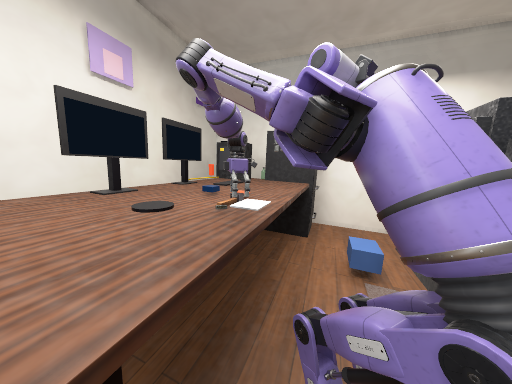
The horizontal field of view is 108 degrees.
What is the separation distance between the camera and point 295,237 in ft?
8.252

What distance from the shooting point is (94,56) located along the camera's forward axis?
67.66 inches

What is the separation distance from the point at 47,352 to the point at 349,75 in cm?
77.3

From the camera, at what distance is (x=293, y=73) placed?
3018mm

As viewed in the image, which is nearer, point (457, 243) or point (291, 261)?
point (457, 243)

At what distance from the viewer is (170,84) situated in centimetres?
258.0

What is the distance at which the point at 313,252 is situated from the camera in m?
2.104

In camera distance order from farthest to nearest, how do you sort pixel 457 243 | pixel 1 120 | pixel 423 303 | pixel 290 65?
pixel 290 65 → pixel 1 120 → pixel 423 303 → pixel 457 243

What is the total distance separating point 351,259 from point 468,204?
1.551m

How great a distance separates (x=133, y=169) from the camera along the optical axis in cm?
221.2

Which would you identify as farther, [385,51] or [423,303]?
[385,51]

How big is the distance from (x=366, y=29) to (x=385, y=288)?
2.974 meters

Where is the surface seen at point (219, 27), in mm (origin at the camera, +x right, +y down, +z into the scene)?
(-476, -2146, 2411)

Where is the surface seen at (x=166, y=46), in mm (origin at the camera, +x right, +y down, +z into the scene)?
(-1192, -1939, 2463)

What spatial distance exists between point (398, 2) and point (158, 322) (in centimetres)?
319.4

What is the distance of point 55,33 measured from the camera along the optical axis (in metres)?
1.505

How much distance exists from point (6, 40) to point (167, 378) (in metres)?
2.368

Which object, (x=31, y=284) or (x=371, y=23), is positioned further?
(x=371, y=23)

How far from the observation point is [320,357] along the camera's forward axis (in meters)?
0.596

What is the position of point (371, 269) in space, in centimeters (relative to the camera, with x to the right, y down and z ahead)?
(99.0, 66.4, 158.4)

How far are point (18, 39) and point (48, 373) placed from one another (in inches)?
89.84

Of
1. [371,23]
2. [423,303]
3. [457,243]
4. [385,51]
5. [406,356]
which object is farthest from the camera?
[385,51]

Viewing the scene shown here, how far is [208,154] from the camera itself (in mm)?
3531
